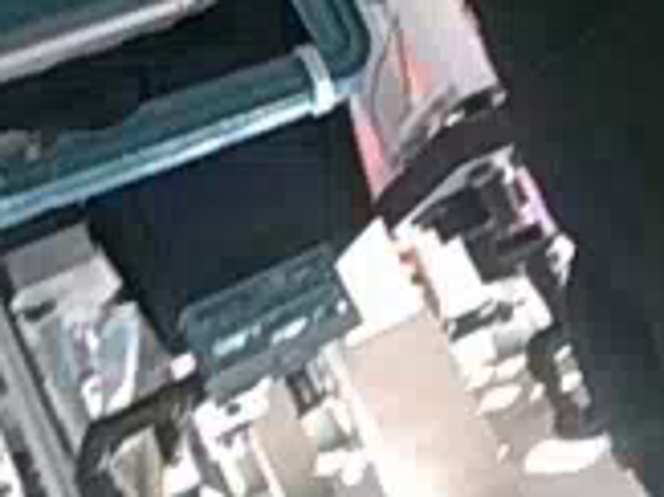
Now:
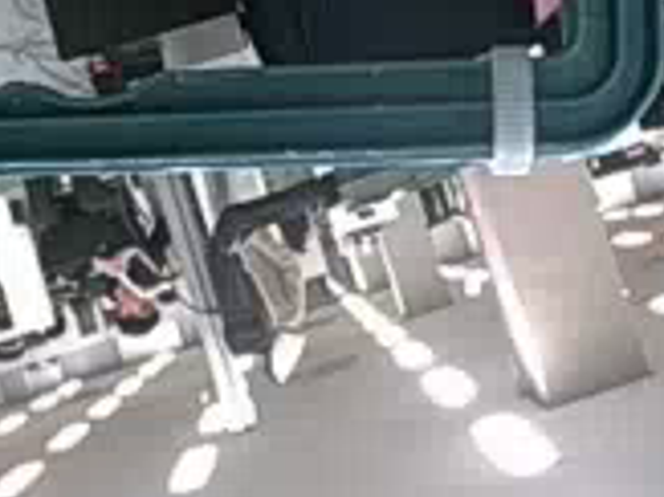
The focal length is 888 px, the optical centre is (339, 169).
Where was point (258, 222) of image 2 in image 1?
[125, 432]
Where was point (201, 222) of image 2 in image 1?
[66, 443]
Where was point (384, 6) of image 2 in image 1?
[228, 200]
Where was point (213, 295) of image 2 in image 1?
out of view
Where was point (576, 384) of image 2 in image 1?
out of view
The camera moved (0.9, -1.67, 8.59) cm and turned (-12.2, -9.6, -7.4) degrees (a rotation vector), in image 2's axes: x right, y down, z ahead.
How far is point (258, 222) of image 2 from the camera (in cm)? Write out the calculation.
Match in image 1: (125, 432)
Lens distortion: small
Without the rotation = (125, 432) rotated by (12.2, 9.6, 7.4) degrees = (264, 213)
Parallax in y = 213 - 222 = -9 px, too small to triangulate
Depth ≈ 265.7 cm
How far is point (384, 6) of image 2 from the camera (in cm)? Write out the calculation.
Match in image 1: (228, 200)
Lens distortion: small
Without the rotation = (228, 200) rotated by (12.2, 9.6, 7.4) degrees = (386, 5)
Parallax in x = 386 - 384 = 2 px, too small to triangulate
Depth ≈ 238.7 cm
